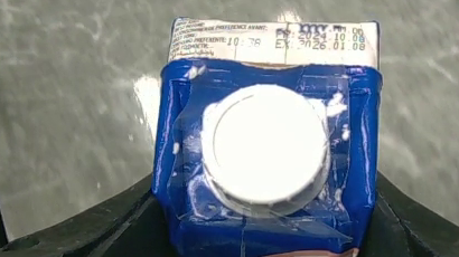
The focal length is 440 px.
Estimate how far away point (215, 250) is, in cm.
11.0
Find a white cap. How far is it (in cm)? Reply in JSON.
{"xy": [265, 139], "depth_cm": 10.2}
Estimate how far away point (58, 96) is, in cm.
36.1
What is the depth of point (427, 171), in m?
0.33
